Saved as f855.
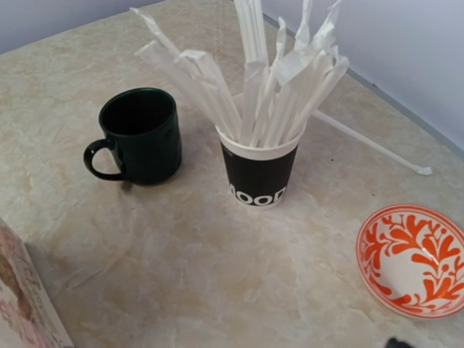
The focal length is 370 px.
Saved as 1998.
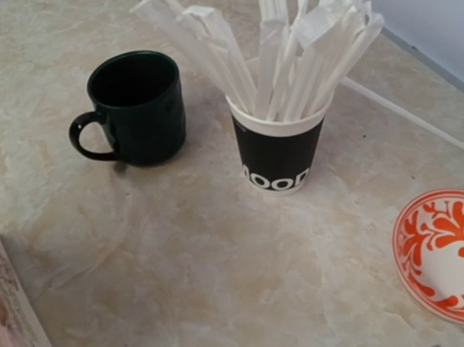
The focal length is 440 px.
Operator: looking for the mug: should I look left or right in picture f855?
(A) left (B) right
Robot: A
